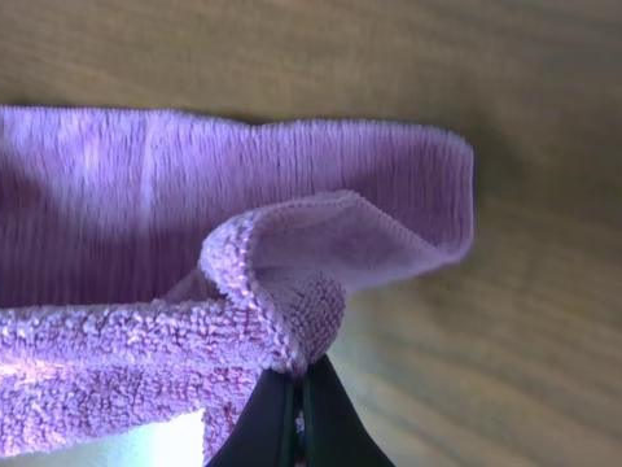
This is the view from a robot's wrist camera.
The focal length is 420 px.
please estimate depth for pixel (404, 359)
roughly 19.5 cm

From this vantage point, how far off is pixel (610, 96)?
roughly 18.4 cm

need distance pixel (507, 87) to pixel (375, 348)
roughly 13.3 cm

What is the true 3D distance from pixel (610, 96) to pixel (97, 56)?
roughly 26.0 cm

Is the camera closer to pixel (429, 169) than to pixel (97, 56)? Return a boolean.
true

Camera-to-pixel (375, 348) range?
roughly 19.8 cm

